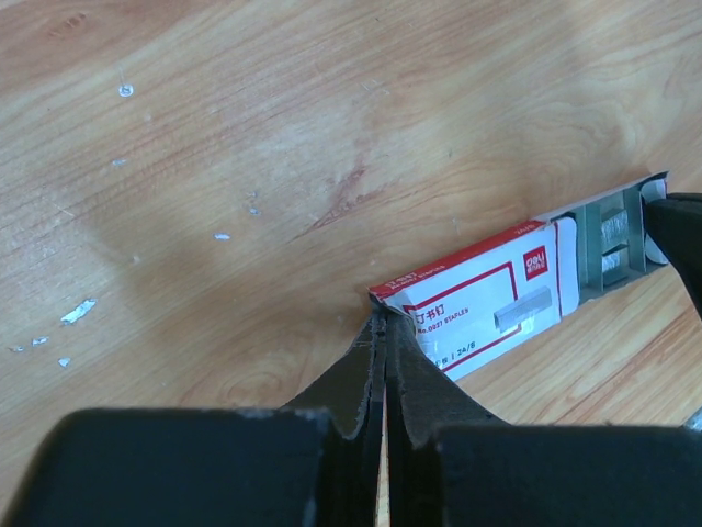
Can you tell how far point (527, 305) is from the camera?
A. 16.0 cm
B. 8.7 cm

A

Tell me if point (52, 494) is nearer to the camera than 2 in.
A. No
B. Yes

B

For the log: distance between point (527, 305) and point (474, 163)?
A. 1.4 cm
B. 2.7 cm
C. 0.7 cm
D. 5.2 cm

D

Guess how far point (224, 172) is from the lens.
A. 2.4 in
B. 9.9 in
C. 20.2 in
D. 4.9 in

D

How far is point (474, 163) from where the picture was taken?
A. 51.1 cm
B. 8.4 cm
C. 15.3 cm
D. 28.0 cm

C

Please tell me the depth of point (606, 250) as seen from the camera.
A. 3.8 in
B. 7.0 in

B

